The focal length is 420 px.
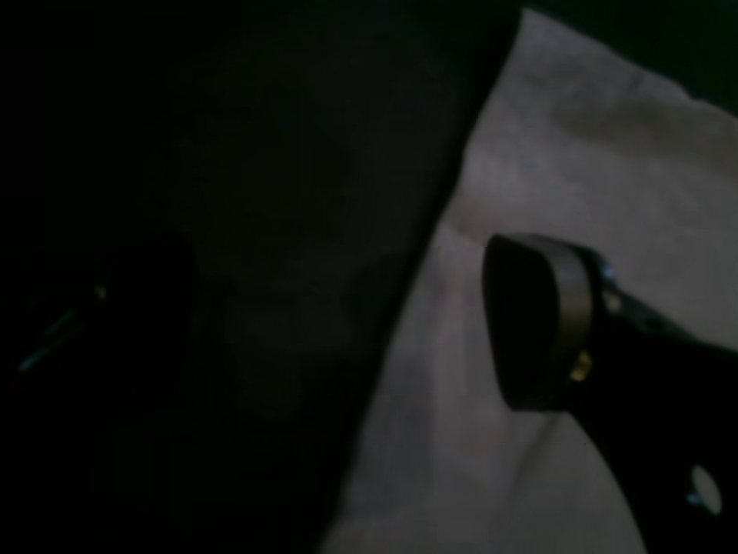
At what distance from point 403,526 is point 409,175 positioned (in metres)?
0.121

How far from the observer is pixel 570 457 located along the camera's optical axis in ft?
0.501

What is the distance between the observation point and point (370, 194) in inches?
5.58

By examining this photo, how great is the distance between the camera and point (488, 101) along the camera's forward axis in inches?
5.79

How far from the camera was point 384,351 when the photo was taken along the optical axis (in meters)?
0.143

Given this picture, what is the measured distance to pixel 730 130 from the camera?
15.7 cm

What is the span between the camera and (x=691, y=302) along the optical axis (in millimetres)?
159

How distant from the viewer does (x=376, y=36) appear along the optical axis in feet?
0.465

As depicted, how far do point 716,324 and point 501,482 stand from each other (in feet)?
0.325

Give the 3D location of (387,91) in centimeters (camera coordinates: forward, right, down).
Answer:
(14.2, 0.6, -6.3)

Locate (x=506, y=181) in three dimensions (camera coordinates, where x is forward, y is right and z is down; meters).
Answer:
(0.149, 0.048, -0.033)

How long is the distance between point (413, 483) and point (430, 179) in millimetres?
105

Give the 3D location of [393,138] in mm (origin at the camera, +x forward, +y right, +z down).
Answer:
(142, 8, -47)

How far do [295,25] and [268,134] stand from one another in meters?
0.038

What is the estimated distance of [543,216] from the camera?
0.152 m

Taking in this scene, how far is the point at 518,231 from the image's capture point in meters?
0.150

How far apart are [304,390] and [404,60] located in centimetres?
11.6

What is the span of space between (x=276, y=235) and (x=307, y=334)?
3.4 cm
